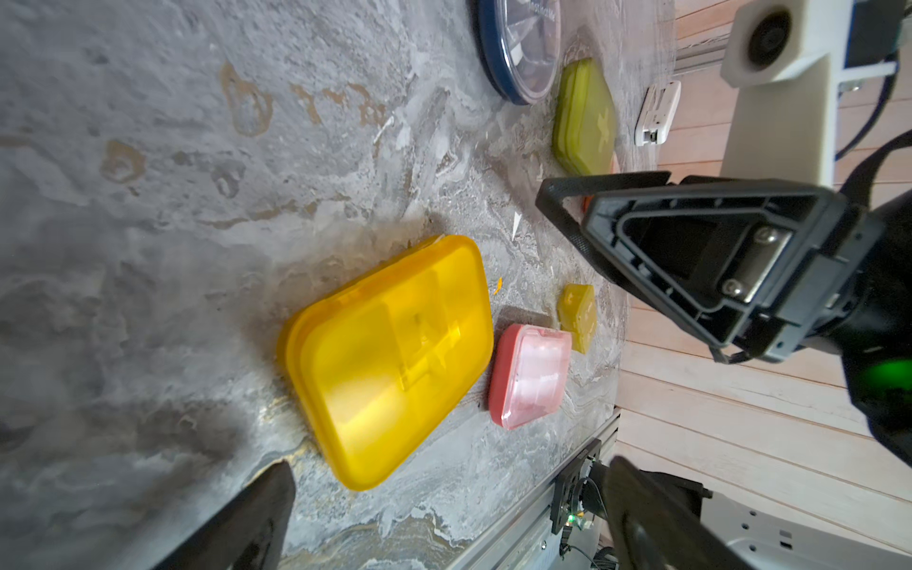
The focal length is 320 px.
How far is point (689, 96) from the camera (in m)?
0.704
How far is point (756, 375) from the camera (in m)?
0.605
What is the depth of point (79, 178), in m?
0.069
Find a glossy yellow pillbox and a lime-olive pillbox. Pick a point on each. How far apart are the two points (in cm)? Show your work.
Glossy yellow pillbox: at (389, 360), depth ≈ 11.8 cm
Lime-olive pillbox: at (585, 119), depth ≈ 24.1 cm
Offset across the image ≈ 19.2 cm
Depth offset = 24.1 - 11.8 = 12.3 cm
Total distance = √(offset across the image² + depth offset²) = √(19.2² + 12.3²) = 22.8 cm
